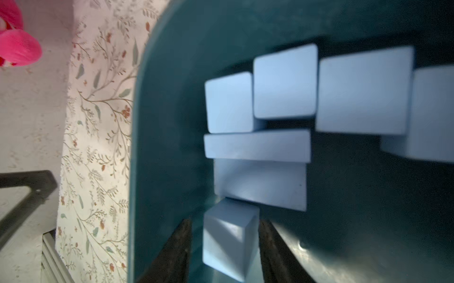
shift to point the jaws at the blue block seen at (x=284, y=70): Right 2.8cm / up 8.1cm.
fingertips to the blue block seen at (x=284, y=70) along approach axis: 1.9cm.
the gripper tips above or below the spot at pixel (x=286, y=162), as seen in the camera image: Below.
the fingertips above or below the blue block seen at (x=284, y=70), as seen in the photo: Below.
